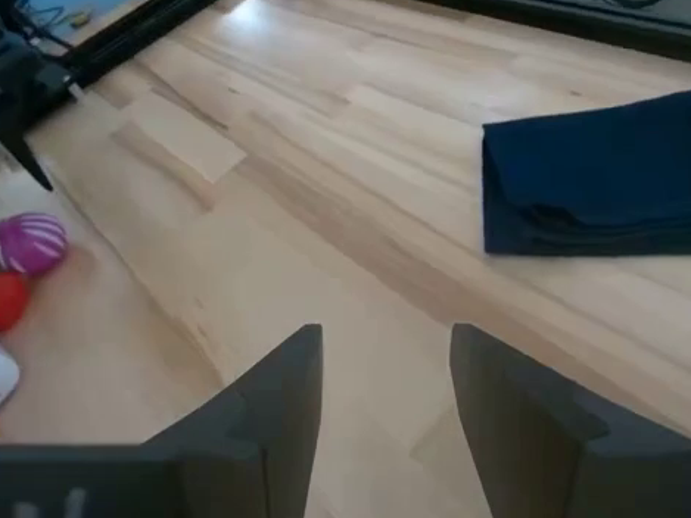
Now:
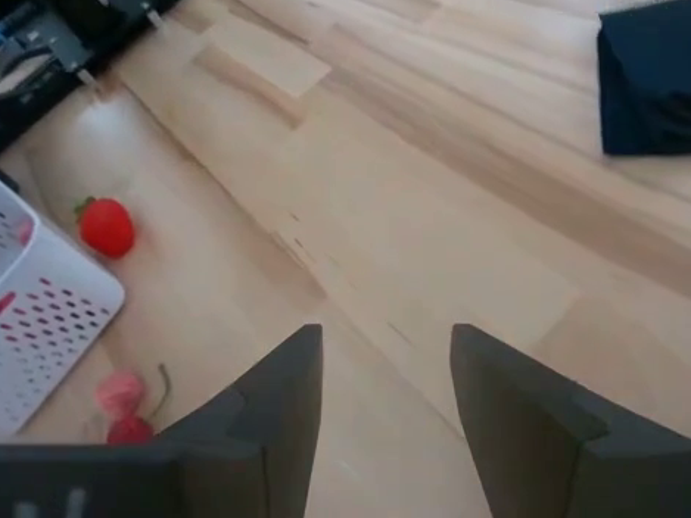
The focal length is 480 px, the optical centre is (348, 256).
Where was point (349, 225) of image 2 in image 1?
[252, 313]
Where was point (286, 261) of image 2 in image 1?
[187, 348]
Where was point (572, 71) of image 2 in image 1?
[462, 174]
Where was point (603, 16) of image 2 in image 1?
[485, 126]
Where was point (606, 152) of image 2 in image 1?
[487, 250]
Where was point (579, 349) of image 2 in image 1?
[461, 443]
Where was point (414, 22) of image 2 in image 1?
[326, 117]
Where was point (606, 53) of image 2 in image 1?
[488, 160]
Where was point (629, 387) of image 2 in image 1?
hidden
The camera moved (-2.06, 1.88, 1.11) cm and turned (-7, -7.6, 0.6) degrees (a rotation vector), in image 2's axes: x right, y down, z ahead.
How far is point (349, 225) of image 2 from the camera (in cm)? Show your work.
In image 1: (252, 313)
Lens distortion: small
Without the rotation = (252, 313) rotated by (7, 7.6, -0.6) degrees = (318, 254)
Shift in x = 318 - 349 = -31 px
Pixels from centre = 318 - 348 = -30 px
Depth = (focal length · move right - pixels from centre · move ahead) / shift = (480 · (-2.06) - (-30) · 1.11) / (-31) = (-988.8 - (-33.3)) / (-31) = -955.5 / (-31) = 30.8 cm
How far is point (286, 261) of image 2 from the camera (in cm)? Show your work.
In image 1: (187, 348)
Lens distortion: small
Without the rotation = (187, 348) rotated by (7, 7.6, -0.6) degrees = (258, 287)
Shift in x = 258 - 286 = -28 px
Pixels from centre = 258 - 348 = -90 px
Depth = (focal length · move right - pixels from centre · move ahead) / shift = (480 · (-2.06) - (-90) · 1.11) / (-28) = (-988.8 - (-99.9)) / (-28) = -888.9 / (-28) = 31.7 cm
